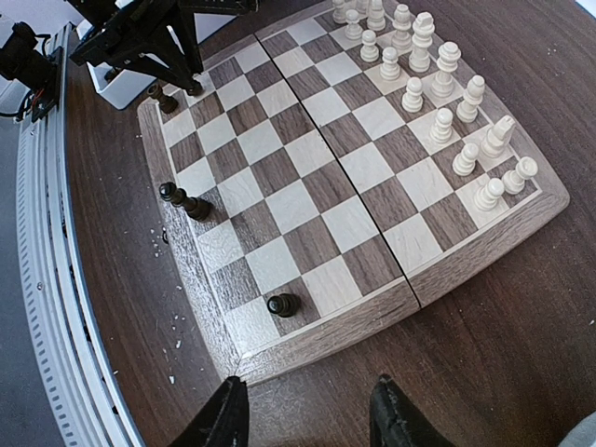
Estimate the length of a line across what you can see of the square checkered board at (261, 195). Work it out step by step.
True size ≈ 11.9 cm
Edge pixels: (192, 229), (337, 159)
Apparent size = √((337 − 192)² + (229 − 159)²) = 161 px
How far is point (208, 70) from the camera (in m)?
0.28
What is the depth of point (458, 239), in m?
0.19
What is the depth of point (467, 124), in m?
0.21
